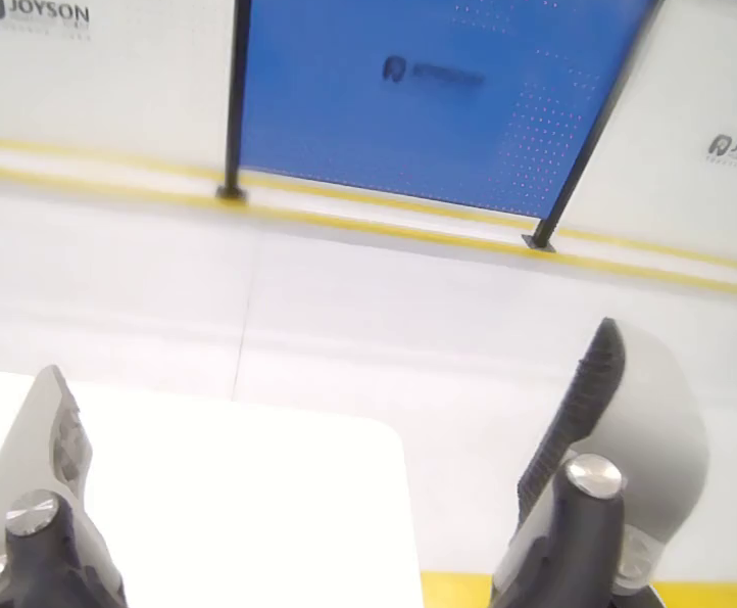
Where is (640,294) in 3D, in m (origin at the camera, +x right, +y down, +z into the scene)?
(1.169, -0.037, 2.196)

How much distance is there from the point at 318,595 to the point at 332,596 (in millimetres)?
10

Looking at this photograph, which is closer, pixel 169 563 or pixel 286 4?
pixel 169 563

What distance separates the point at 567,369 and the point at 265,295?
1042 millimetres

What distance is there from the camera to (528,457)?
134.3cm

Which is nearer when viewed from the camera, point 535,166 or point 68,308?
point 68,308

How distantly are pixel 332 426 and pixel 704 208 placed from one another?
2.642 m

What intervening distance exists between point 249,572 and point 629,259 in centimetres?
254.1

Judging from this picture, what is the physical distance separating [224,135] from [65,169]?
0.680m

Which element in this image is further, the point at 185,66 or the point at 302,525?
the point at 185,66

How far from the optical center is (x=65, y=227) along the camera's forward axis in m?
1.707

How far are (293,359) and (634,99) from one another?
1786 mm

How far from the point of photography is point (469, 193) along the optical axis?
2287 millimetres

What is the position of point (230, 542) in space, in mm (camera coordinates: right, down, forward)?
(-109, 187, 364)

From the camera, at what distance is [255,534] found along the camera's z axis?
1.230 feet

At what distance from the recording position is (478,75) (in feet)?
6.560

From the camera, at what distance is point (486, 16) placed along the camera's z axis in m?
1.883

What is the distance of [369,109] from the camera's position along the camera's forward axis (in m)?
2.037

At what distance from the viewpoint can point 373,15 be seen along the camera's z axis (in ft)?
6.058

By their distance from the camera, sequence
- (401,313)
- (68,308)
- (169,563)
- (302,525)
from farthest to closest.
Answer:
(401,313) → (68,308) → (302,525) → (169,563)

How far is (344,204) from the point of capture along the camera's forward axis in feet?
7.356

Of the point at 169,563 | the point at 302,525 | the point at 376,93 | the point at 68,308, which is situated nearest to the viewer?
the point at 169,563

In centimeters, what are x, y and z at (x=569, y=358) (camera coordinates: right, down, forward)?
(68.5, 18.9, 173.1)
